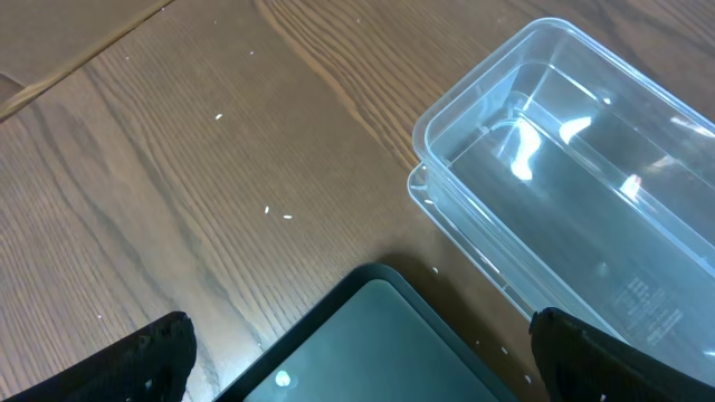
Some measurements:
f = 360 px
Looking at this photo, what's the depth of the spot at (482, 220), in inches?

The range from the camera to the spot at (482, 220) is 8.5 in.

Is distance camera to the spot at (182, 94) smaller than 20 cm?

no

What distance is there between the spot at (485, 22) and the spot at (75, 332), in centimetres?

Between the spot at (485, 22) and the spot at (75, 332), the distance is 48.8 cm.

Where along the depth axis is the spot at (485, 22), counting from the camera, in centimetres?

The z-distance from the camera to the spot at (485, 22) is 36.5 cm.

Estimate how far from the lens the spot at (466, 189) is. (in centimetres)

The depth of the spot at (466, 189) is 21.3 cm.

